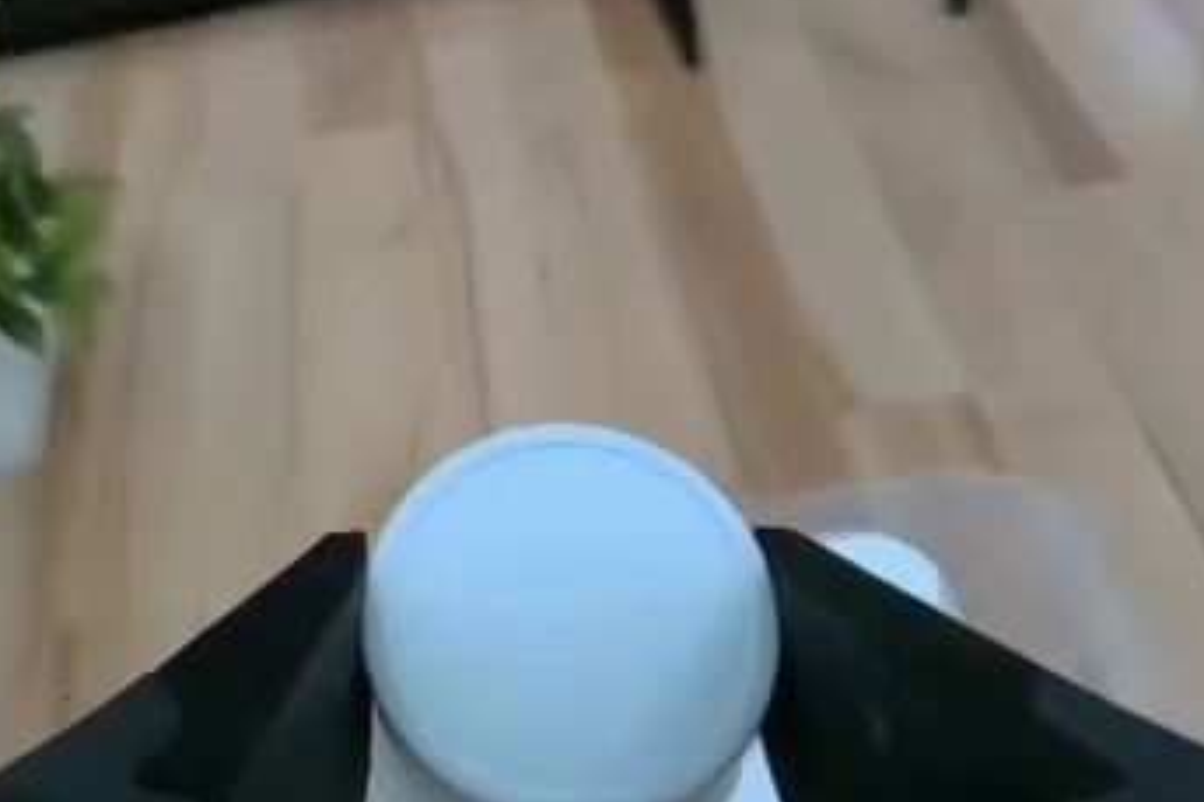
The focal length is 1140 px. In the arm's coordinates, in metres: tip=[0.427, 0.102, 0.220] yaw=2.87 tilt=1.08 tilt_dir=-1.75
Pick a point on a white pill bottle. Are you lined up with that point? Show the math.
White pill bottle: at (565, 621)
Where the gripper would land if lowered straight down: (575, 587)
Gap right in the image ≈ 0.000 m
Gap up in the image ≈ -0.010 m
Image right, in the arm's axes = (cos(yaw), sin(yaw)) = (cos(2.87), sin(2.87)) = (-0.963, 0.268)
Image up, in the arm's axes = (-sin(yaw), cos(yaw)) = (-0.268, -0.963)
Move = gap right × image right + gap up × image up = 0.000 × (-0.963, 0.268) + (-0.010) × (-0.268, -0.963) = (0.003, 0.010) m
Goal = tip + move = (0.427, 0.102) + (0.003, 0.010) = (0.430, 0.112) m
Distance to move = √(0.003² + 0.010²) = 0.010 m
Lined up (within 0.02 m)? 0.010 < 0.02, so yes
